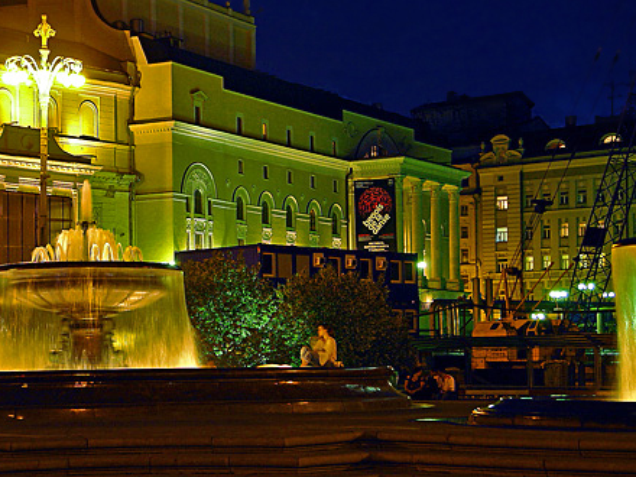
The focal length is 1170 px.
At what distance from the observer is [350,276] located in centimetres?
4272

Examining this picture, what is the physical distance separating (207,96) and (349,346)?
3042cm

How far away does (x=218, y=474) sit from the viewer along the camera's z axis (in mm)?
9678

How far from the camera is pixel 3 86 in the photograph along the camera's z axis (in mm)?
56962

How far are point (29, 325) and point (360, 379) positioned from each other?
6.62 m

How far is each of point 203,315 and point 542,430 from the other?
2833cm

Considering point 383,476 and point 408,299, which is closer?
point 383,476

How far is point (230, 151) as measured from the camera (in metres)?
69.2

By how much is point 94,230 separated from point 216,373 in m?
7.86

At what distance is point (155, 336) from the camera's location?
60.8 ft

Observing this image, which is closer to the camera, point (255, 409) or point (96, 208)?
point (255, 409)

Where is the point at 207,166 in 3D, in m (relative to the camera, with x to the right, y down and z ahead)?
(-6.32, -4.10, 66.86)

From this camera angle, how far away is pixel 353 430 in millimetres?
10159

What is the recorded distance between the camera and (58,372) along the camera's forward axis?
12275mm

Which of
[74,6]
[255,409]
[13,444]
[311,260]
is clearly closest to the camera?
[13,444]

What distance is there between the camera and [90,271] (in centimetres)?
1707

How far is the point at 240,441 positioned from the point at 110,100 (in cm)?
5473

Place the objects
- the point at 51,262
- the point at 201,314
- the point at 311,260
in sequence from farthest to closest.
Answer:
the point at 311,260 → the point at 201,314 → the point at 51,262

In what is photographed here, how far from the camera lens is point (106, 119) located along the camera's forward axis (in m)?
62.4

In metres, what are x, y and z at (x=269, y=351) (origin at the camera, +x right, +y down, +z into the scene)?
(-1.55, 3.64, 37.56)

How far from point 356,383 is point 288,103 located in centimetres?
6220

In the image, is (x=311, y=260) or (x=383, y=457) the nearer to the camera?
(x=383, y=457)

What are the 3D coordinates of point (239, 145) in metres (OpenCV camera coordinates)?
(-4.68, -5.54, 69.57)
